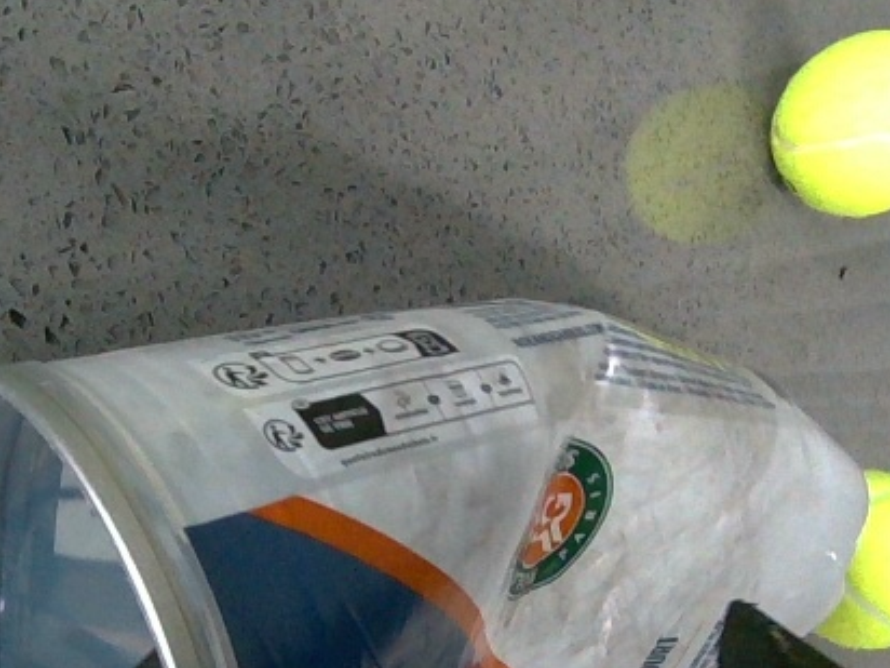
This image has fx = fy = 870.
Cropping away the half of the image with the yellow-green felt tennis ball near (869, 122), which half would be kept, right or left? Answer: Left
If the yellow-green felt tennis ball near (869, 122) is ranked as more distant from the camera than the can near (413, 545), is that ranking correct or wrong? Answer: Correct
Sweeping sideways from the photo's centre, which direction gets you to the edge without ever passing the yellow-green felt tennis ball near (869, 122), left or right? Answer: Left
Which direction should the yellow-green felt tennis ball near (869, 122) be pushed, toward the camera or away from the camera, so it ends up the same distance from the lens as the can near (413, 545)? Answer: Toward the camera
